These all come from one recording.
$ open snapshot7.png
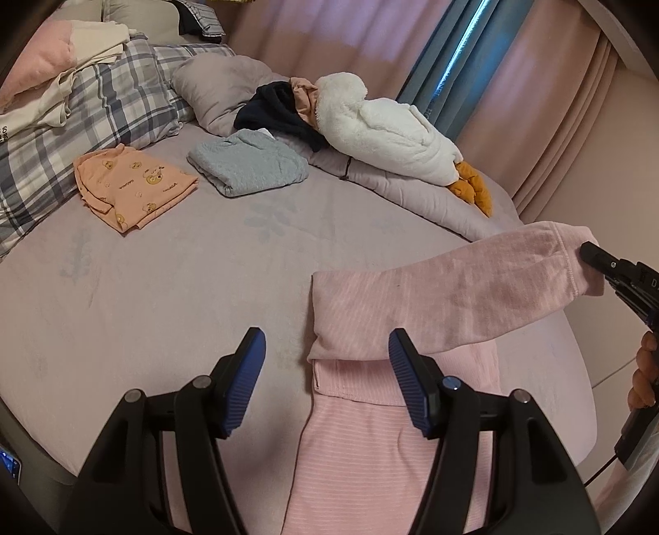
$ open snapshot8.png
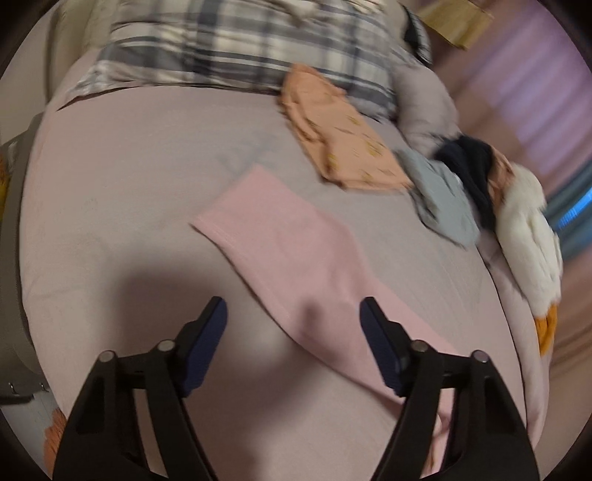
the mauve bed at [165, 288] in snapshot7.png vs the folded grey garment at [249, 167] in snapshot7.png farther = folded grey garment
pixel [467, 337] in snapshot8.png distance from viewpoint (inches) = 10
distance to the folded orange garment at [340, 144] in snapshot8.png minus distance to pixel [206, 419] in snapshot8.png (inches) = 7
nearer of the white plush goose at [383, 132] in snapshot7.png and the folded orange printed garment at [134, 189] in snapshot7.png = folded orange printed garment
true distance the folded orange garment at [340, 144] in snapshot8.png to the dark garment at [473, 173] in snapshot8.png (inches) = 17
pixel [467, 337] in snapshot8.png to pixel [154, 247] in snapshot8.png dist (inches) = 17
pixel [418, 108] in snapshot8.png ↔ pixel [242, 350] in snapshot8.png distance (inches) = 27
